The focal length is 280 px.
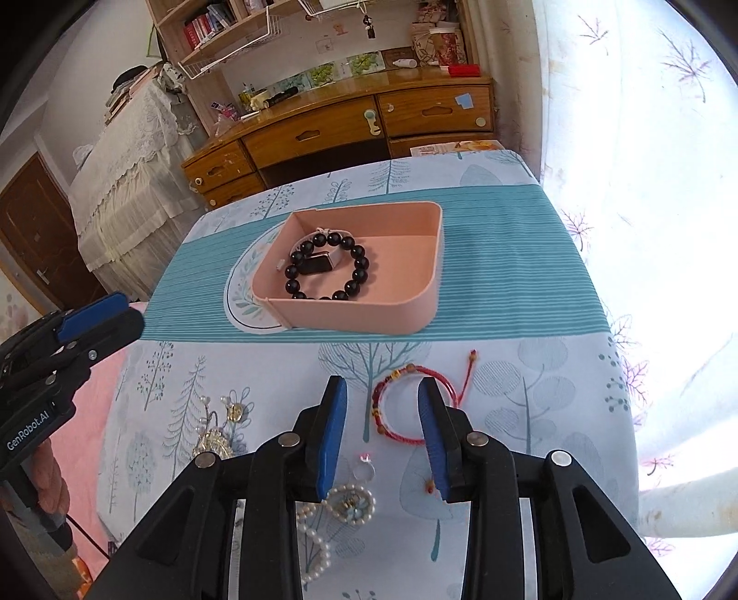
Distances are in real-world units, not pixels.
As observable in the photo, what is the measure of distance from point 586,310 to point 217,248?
517 millimetres

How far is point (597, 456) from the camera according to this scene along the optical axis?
0.142m

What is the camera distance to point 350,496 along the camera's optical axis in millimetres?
174

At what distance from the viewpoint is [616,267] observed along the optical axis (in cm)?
24.7

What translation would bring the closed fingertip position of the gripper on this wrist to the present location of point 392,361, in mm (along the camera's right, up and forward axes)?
(8, 1, 99)

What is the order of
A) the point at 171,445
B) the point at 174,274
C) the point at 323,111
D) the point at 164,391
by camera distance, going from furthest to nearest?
the point at 323,111 → the point at 174,274 → the point at 164,391 → the point at 171,445

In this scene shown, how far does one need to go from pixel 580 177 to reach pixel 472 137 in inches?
19.72

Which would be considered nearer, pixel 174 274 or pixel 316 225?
pixel 316 225

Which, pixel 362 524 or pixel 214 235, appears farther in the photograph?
pixel 214 235

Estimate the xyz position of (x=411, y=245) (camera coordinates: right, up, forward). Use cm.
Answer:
(3.2, 7.7, 29.4)

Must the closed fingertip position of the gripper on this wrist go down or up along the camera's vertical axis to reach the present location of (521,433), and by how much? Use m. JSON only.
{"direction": "down", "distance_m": 0.045}

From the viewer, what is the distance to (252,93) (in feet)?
3.078

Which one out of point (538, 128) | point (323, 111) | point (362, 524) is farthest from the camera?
point (323, 111)

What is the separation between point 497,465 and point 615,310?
35.0 centimetres

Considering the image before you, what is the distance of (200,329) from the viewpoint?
31.2cm

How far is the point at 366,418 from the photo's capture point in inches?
8.12

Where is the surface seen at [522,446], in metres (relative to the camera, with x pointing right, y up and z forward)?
(0.099, -0.090, 0.166)

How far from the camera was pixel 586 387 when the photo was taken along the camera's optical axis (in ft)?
0.563

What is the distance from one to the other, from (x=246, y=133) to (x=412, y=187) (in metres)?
0.777

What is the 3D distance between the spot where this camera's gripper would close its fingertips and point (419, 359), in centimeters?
9.9

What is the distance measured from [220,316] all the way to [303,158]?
2.494 ft

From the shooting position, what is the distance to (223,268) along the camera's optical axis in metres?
0.371

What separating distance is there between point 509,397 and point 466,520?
0.095m

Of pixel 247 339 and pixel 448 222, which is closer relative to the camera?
pixel 247 339

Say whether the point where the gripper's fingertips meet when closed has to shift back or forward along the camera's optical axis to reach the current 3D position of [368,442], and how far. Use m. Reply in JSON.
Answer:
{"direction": "forward", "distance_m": 0.067}

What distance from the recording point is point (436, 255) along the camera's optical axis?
0.715 feet

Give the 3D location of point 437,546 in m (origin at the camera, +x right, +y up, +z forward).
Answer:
(0.038, -0.153, 0.141)
